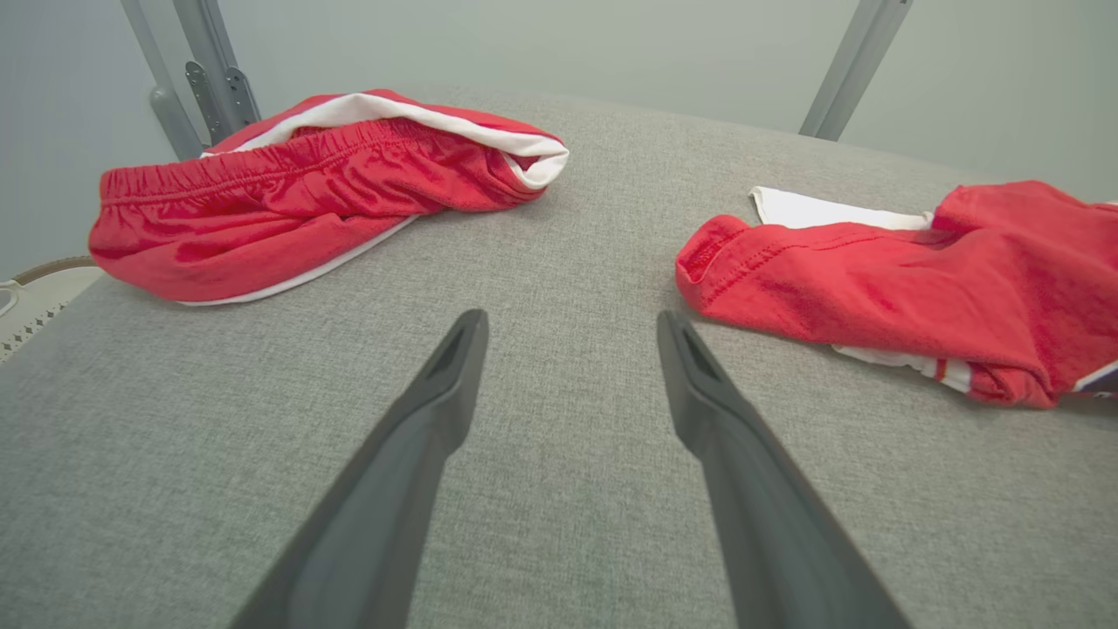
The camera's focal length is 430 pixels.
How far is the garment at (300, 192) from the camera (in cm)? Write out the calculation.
Actual size: about 20.7 cm
Endpoints: (101, 265), (505, 119)
Size in pixels = sqrt((505 - 101)^2 + (265 - 119)^2) = 430 px
Depth = focal length * actual size / size in pixels = 430 * 20.7 / 430 = 20.7 cm
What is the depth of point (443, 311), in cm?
19.6
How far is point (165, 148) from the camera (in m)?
0.640
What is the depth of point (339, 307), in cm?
19.3
